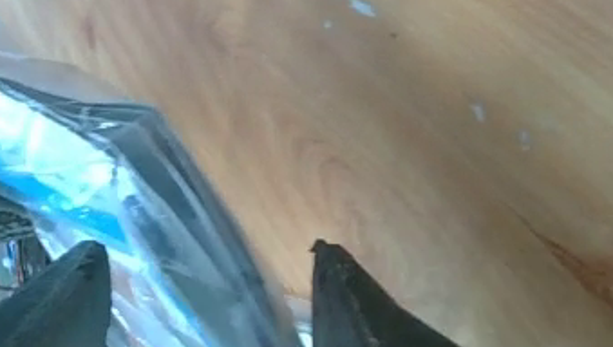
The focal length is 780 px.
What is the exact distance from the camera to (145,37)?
27.2cm

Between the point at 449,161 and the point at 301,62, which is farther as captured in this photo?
the point at 301,62

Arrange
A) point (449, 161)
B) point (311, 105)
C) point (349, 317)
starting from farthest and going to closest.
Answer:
1. point (311, 105)
2. point (449, 161)
3. point (349, 317)

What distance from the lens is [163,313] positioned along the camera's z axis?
0.138 m

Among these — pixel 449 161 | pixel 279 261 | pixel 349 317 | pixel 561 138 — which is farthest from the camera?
pixel 279 261

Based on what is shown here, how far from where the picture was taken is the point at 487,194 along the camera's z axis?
139 millimetres

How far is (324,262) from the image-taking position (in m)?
0.130

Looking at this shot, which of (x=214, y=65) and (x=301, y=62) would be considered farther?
(x=214, y=65)

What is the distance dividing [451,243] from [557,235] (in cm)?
2.6

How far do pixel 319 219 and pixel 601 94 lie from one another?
0.086 meters

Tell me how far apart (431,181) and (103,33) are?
0.203 m

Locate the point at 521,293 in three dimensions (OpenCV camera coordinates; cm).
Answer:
(3.6, 2.0, 13.6)

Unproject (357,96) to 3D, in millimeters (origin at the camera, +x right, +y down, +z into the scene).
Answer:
(10, -16, 168)

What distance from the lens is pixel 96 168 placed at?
132 millimetres

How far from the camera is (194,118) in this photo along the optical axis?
0.802 feet

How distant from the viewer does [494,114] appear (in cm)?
13.5

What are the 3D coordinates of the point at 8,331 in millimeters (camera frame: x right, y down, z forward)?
(-38, 20, 96)

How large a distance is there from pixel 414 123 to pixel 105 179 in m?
0.060

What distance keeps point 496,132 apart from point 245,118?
3.69 inches

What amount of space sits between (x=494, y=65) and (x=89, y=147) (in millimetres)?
70

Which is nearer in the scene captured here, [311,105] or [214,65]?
[311,105]

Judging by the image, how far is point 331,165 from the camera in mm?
181

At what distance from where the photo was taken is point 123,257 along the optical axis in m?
0.139
